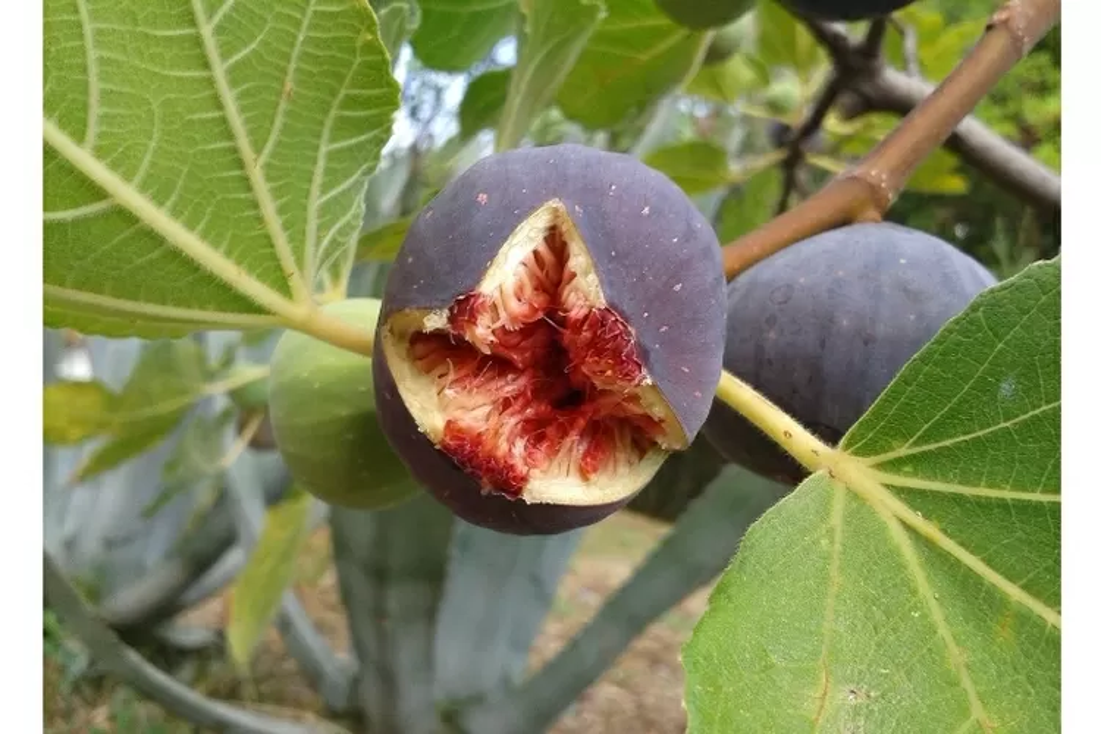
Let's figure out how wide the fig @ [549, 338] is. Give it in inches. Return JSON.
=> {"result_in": 1.8}
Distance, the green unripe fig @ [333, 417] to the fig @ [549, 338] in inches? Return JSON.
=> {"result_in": 2.3}
